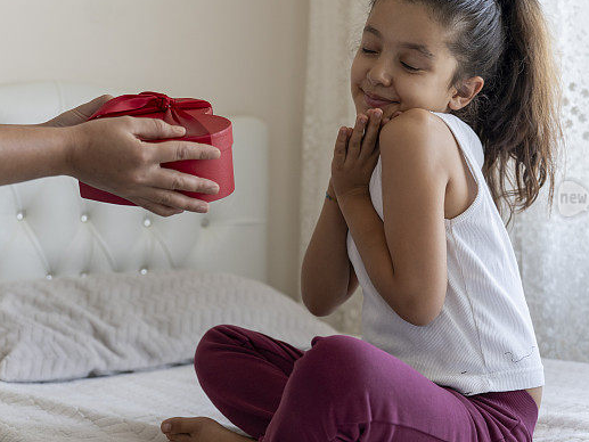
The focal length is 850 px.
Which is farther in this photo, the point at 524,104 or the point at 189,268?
the point at 189,268

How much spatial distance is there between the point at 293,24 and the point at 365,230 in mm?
1749

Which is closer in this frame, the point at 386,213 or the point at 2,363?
the point at 386,213

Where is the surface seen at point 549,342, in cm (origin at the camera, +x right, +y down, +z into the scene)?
(68, 33, 226)

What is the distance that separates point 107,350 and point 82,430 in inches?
18.5

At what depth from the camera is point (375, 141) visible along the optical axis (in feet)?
4.52

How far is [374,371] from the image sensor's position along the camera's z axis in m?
1.07

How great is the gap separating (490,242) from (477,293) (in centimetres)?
9

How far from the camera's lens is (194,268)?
254 centimetres

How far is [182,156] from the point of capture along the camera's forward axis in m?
1.24

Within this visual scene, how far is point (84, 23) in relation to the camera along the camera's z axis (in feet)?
8.01

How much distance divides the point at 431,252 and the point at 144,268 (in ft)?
4.59

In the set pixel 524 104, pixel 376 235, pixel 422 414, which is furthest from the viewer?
pixel 524 104

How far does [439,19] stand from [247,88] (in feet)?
4.85

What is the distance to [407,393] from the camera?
1100mm

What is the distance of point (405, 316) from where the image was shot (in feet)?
4.09

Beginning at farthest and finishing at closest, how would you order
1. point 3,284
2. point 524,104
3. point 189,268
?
point 189,268 → point 3,284 → point 524,104

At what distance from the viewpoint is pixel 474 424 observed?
3.99 feet

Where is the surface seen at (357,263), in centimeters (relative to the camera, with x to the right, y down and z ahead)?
(10, 7, 140)

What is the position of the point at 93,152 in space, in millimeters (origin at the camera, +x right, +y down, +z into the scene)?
(-282, -97, 1225)

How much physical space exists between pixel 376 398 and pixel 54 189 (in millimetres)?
1447

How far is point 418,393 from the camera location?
1114mm

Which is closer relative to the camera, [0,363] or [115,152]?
[115,152]
